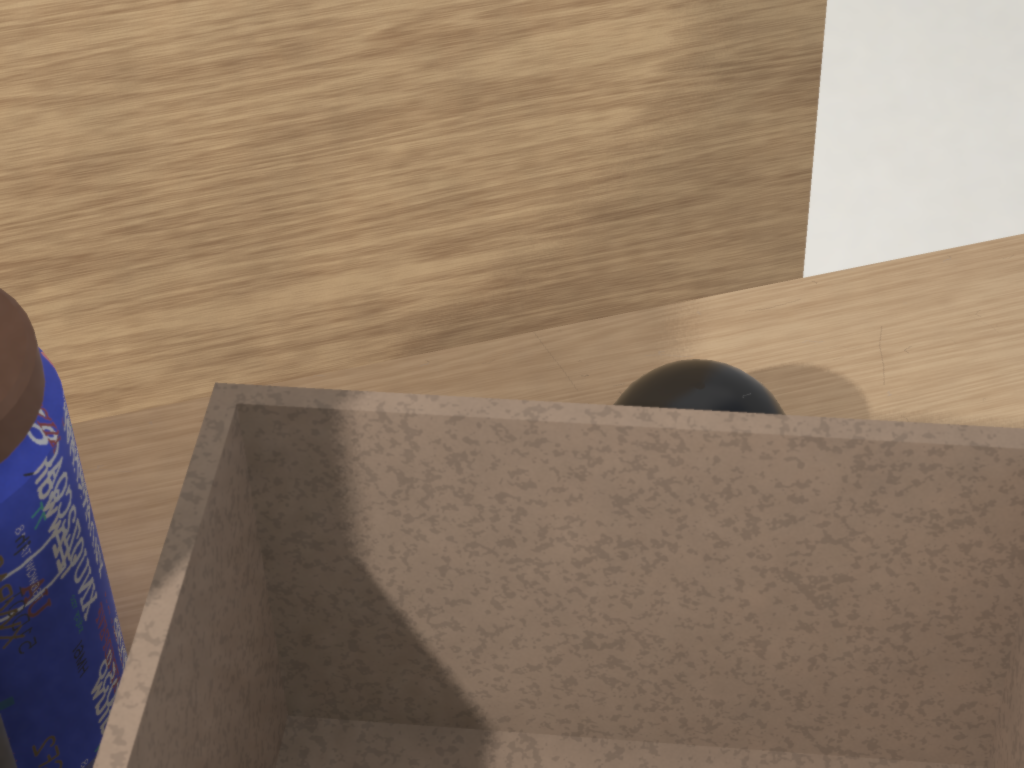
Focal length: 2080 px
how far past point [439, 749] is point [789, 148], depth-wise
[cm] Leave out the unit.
46
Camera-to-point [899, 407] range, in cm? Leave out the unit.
65
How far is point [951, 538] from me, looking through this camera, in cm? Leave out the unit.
49
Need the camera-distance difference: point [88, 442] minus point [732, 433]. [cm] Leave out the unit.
18
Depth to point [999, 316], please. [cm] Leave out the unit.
68
